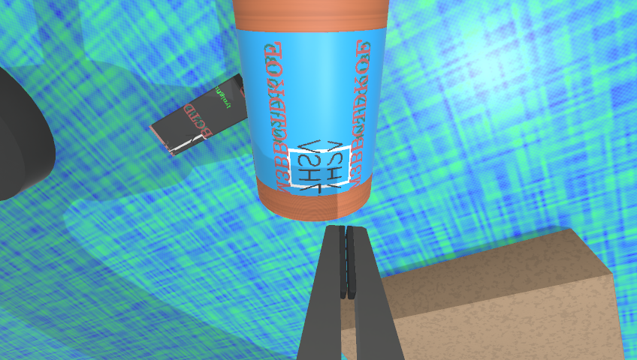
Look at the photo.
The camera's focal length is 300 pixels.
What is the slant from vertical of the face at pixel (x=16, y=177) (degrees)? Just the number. 90
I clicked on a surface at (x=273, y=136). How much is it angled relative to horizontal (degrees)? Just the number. 25
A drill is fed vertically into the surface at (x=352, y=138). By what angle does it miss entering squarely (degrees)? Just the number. 41
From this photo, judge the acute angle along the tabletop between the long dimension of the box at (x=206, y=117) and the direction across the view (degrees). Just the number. 28
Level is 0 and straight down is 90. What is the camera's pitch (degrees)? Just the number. 58
